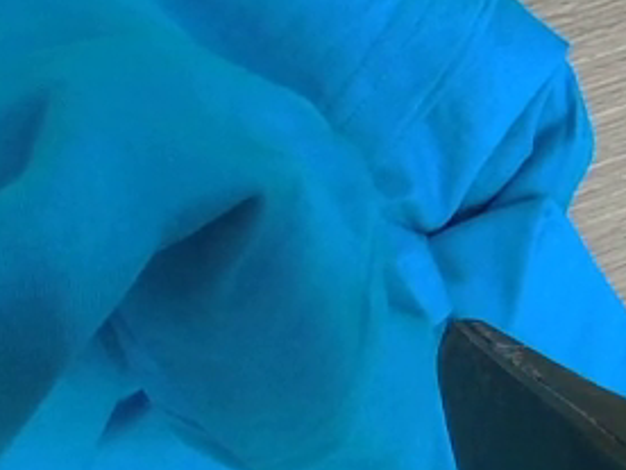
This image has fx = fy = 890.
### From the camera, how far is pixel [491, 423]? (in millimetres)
~130 mm

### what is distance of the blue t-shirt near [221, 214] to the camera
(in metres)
~0.15 m

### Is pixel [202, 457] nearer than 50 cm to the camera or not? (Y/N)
Y

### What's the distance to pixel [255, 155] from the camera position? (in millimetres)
~153 mm

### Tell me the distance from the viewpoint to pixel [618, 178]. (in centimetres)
~32 cm

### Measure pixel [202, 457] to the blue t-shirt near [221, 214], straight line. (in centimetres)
~14 cm

